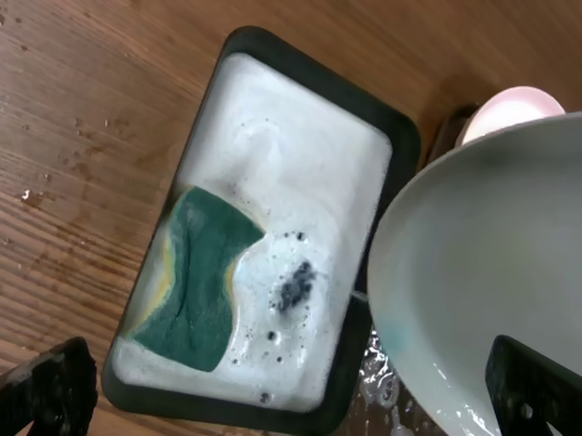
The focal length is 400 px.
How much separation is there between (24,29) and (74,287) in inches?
6.71

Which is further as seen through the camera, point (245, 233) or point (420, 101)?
point (420, 101)

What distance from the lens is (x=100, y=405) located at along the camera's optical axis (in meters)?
0.268

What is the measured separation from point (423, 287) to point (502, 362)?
0.116m

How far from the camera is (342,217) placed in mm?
342

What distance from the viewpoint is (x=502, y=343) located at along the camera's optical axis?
0.090 metres

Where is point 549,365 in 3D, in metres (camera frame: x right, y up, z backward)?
(0.051, -0.029, -0.076)

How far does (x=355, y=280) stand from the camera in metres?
0.346

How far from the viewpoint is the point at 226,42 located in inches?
11.96

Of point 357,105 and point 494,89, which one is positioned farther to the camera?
point 494,89

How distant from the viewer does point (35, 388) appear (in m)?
0.074

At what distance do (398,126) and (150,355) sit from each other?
0.280 m

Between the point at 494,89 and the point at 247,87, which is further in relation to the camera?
the point at 494,89

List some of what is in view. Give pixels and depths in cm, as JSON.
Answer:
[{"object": "dark-rimmed basin", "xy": [255, 55], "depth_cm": 30.8}, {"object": "green sponge", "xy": [194, 297], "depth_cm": 26.6}]

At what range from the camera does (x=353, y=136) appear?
34.8 cm

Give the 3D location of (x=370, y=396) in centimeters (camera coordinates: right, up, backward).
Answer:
(7.3, -16.5, -36.1)

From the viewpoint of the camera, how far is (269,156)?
0.316 m

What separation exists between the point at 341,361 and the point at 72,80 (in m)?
0.297
